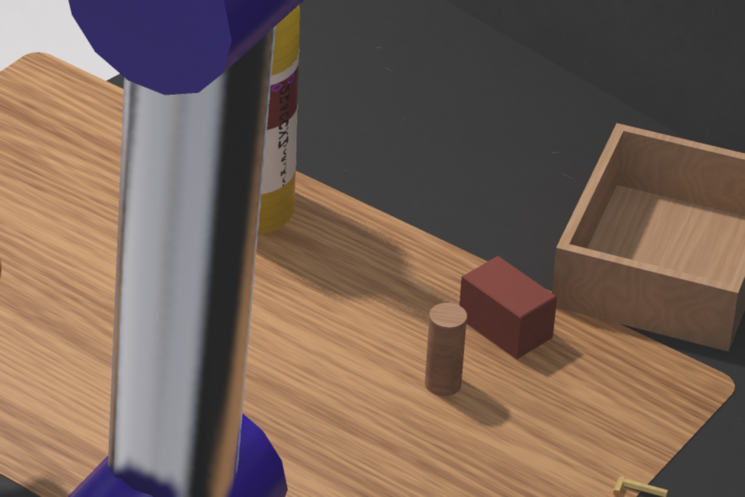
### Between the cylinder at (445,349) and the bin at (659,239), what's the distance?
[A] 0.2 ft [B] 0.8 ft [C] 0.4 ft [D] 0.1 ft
B

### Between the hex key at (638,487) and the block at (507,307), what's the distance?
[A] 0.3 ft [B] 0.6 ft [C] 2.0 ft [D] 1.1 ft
B

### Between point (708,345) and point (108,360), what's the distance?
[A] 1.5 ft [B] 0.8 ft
A

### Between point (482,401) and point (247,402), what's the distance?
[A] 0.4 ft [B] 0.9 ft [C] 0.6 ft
C

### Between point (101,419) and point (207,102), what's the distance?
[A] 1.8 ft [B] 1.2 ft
A

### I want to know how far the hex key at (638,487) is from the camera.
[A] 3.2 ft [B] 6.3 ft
B

